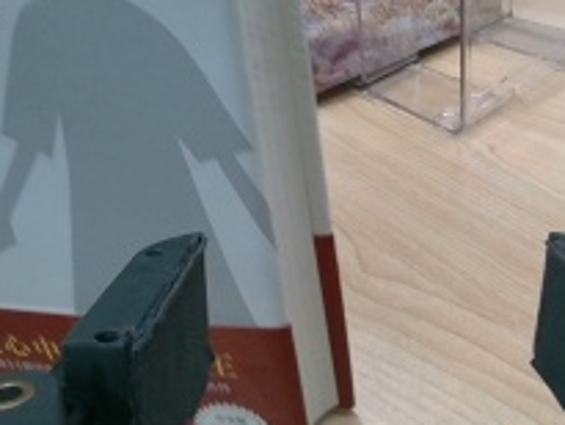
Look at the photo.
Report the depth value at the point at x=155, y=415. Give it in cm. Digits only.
7.6
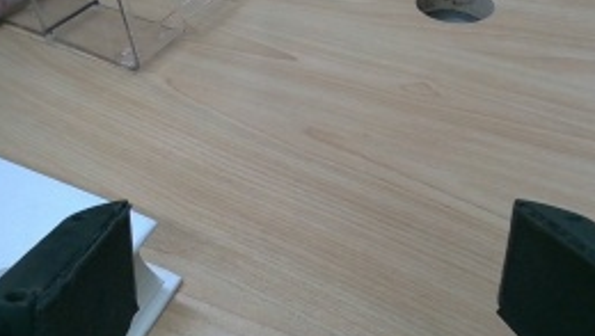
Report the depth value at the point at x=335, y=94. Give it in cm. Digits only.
27.1
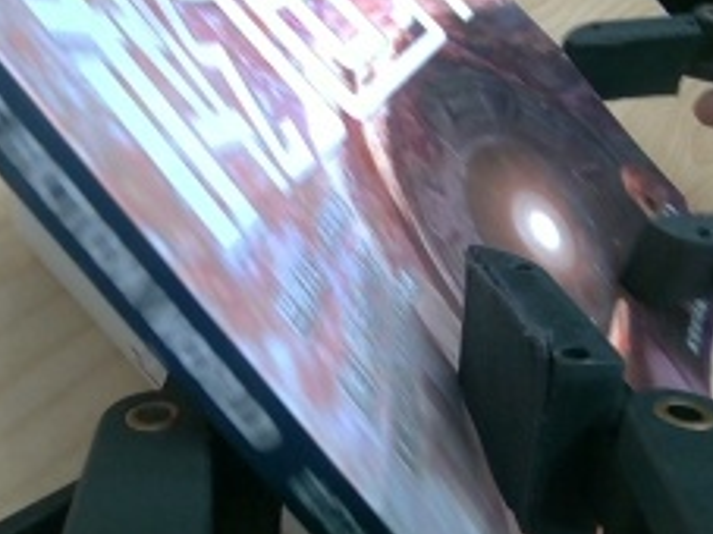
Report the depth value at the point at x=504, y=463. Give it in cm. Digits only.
8.6
